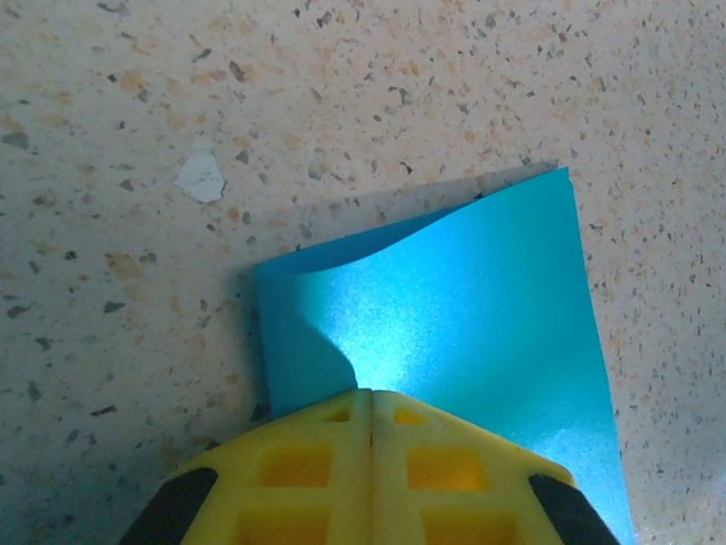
Query: How far should I advance the hand so its fingertips are level with the paper @ column 456, row 308, in cm? Number only.
Result: 2.0
Query: Compute the lateral displacement of the paper @ column 456, row 308 from the center of the fingertips. Answer in cm.
Result: 1.8 right
Query: Going by the picture from the wrist, should the gripper shift up or shift down to point at the paper @ column 456, row 308?
Result: up
